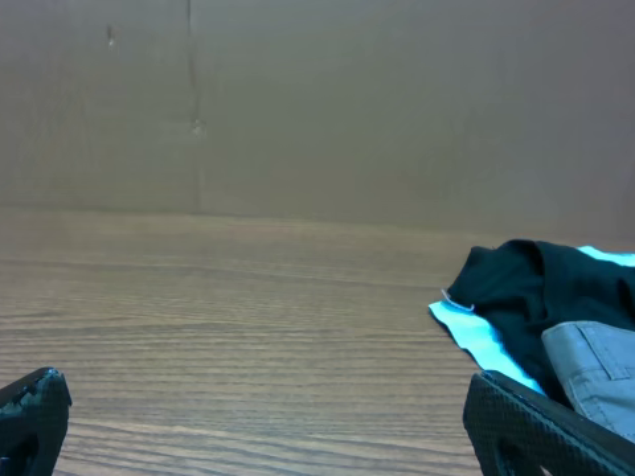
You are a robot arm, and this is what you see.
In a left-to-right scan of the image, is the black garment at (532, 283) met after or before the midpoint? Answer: after
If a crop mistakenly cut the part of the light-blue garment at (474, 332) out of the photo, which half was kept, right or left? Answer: left
